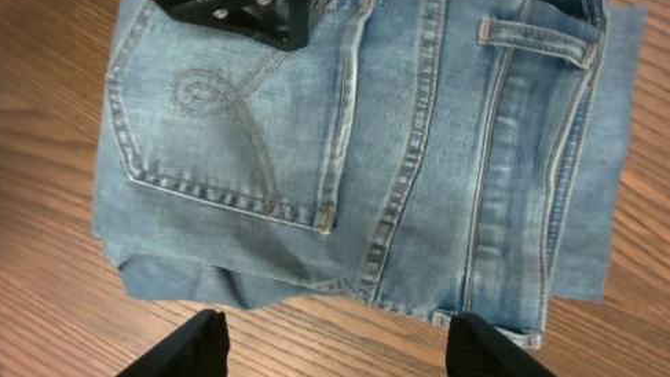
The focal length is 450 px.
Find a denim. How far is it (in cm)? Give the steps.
Position in the image: (377, 167)
Edges: (107, 96), (623, 161)
Apparent size = sqrt((623 - 107)^2 + (161 - 96)^2) = 520 px
Actual size ≈ 30.3 cm
Distance = focal length * actual size / apparent size = 450 * 30.3 / 520 = 26.2 cm
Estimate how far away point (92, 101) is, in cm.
29.9
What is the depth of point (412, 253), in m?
0.247
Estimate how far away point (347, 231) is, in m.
0.248
